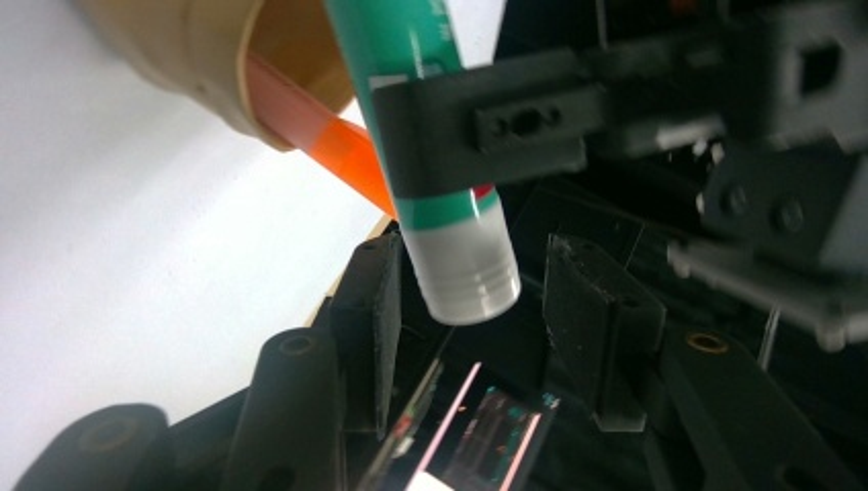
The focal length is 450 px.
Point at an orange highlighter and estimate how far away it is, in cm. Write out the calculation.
Pixel: (299, 119)
Edge pixels: (308, 155), (337, 115)
Apparent size = √((337 - 308)² + (155 - 115)²) = 49 px
Actual size ≈ 1.6 cm
Distance = focal length · actual size / apparent size = 450 · 1.6 / 49 = 14.7 cm
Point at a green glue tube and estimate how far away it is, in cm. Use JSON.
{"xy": [396, 41], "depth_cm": 7.4}
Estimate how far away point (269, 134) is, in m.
0.148
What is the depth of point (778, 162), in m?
0.114
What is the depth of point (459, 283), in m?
0.093
